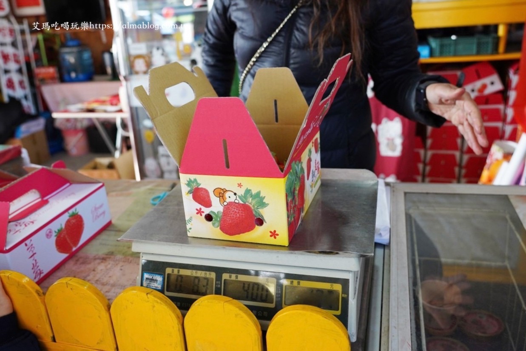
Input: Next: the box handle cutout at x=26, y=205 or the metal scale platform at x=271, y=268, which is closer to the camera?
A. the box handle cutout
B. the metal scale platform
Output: B
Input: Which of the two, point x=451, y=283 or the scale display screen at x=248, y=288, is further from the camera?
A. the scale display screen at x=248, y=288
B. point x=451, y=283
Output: B
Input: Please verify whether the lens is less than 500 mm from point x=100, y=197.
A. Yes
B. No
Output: B
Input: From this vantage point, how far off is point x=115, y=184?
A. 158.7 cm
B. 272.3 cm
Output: A
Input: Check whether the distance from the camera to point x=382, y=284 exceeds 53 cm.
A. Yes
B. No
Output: A
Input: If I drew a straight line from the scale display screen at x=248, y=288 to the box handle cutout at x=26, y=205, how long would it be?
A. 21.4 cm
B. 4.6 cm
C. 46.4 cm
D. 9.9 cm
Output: C
